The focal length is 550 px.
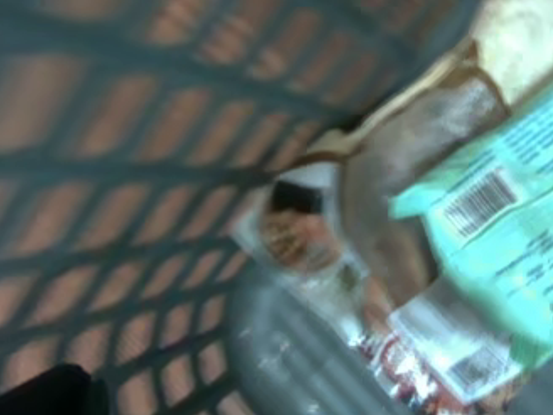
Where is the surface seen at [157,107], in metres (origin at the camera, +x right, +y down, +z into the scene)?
(-0.032, -0.028, 0.160)

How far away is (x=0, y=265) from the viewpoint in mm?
165

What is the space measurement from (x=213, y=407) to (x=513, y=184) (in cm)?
17.9

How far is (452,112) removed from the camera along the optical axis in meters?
0.208

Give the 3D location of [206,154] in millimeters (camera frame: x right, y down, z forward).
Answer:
(-23, -18, 191)

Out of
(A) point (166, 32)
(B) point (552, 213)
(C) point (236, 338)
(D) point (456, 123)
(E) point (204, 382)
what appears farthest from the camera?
(C) point (236, 338)

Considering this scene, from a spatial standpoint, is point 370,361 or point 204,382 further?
point 204,382

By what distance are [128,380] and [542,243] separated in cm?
17.7

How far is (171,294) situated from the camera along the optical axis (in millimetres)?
249

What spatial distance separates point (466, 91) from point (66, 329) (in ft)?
0.568

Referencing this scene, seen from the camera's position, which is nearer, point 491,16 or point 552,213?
point 552,213

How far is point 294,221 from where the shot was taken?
0.246 meters

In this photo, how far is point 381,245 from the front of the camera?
0.763 ft

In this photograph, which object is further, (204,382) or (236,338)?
(236,338)

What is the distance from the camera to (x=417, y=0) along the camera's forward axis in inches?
8.02

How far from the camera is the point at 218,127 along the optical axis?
0.608ft

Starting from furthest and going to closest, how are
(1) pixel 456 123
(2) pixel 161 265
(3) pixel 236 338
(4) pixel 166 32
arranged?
(3) pixel 236 338, (2) pixel 161 265, (1) pixel 456 123, (4) pixel 166 32

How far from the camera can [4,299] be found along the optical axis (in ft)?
0.578

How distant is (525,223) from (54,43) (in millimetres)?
150

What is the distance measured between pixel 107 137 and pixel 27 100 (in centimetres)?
2.7

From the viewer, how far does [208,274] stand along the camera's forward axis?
26.0cm

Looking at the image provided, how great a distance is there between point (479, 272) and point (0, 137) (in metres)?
0.153

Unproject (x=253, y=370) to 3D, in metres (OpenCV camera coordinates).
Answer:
(-0.011, 0.087, 0.298)
